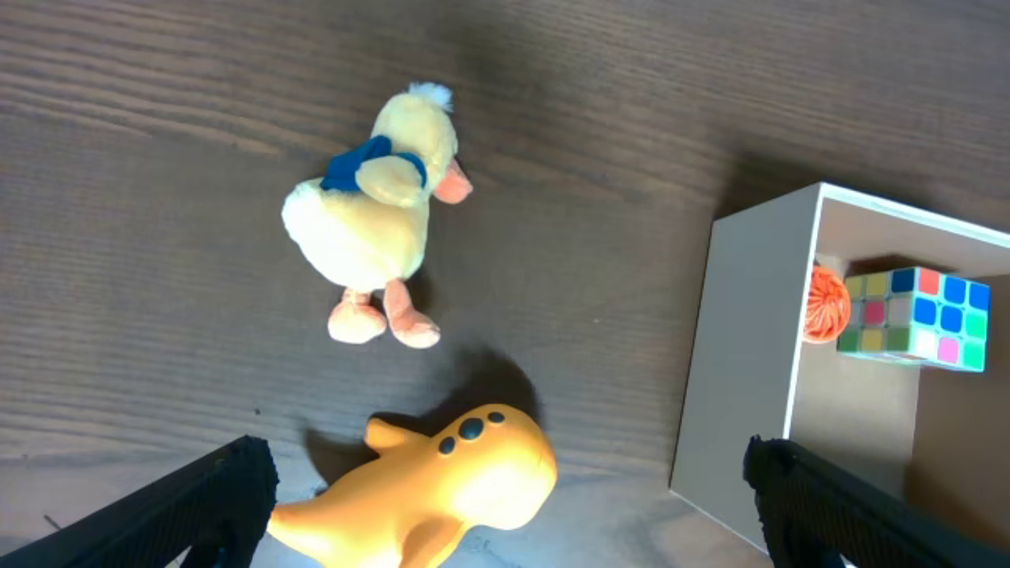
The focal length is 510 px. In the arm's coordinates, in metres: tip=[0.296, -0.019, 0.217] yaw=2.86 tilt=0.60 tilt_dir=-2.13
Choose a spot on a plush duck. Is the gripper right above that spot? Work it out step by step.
Plush duck: pixel (355, 210)
Where the gripper would land: (438, 382)
Gap right in the image ≈ -0.047 m
Gap up in the image ≈ 0.091 m
Image right, in the arm's axes = (cos(yaw), sin(yaw)) = (cos(2.86), sin(2.86)) = (-0.961, 0.278)
Image up, in the arm's axes = (-sin(yaw), cos(yaw)) = (-0.278, -0.961)
Move = gap right · image right + gap up · image up = -0.047 · (-0.961, 0.278) + 0.091 · (-0.278, -0.961) = (0.020, -0.101) m
Target = tip + move = (0.296, -0.019) + (0.020, -0.101) = (0.316, -0.120) m
Distance to move = √(0.020² + (-0.101)²) = 0.103 m
Lined up (within 0.02 m)? 0.103 ≥ 0.02, so no
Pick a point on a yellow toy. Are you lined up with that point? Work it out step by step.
Yellow toy: pixel (458, 480)
Where the gripper would land: (438, 382)
Gap right in the image ≈ 0.009 m
Gap up in the image ≈ -0.044 m
Image right, in the arm's axes = (cos(yaw), sin(yaw)) = (cos(2.86), sin(2.86)) = (-0.961, 0.278)
Image up, in the arm's axes = (-sin(yaw), cos(yaw)) = (-0.278, -0.961)
Move = gap right · image right + gap up · image up = 0.009 · (-0.961, 0.278) + (-0.044) · (-0.278, -0.961) = (0.004, 0.045) m
Target = tip + move = (0.296, -0.019) + (0.004, 0.045) = (0.300, 0.026) m
Distance to move = √(0.004² + 0.045²) = 0.045 m
Lined up (within 0.02 m)? 0.045 ≥ 0.02, so no
